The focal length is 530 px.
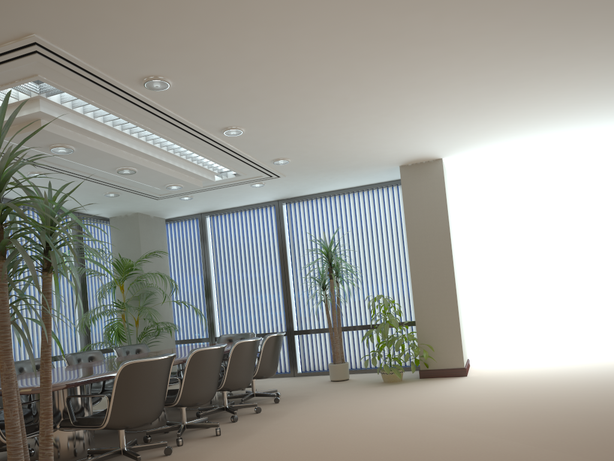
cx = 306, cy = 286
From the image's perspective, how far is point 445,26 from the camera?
3803mm

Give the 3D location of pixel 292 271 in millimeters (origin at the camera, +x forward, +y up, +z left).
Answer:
(9181, 264, 245)

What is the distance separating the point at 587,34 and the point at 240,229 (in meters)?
6.39

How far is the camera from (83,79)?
4.06 m

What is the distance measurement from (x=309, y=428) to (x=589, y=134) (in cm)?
530

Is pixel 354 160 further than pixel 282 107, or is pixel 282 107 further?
pixel 354 160

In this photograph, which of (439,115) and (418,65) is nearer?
(418,65)

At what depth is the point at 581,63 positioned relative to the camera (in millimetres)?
4667

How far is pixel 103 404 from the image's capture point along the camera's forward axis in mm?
7875

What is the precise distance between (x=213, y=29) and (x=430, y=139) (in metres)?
3.61

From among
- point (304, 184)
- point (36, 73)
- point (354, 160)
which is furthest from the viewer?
point (304, 184)

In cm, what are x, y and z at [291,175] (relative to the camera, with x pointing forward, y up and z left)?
(755, 159, 23)

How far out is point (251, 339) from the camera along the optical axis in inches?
225

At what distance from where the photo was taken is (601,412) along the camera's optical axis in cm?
455

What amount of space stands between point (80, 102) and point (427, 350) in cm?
527

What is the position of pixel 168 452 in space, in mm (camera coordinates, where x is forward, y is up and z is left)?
(4449, -1391, 1168)

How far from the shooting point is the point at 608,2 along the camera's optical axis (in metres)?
3.68

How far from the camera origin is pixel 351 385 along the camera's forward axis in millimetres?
7459

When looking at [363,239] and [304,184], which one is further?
[363,239]

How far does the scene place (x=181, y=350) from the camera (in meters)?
6.59

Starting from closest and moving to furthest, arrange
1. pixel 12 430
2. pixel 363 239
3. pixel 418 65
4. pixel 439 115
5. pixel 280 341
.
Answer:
1. pixel 12 430
2. pixel 418 65
3. pixel 439 115
4. pixel 280 341
5. pixel 363 239

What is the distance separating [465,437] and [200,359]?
7.81ft

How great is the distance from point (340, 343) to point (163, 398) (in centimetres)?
409
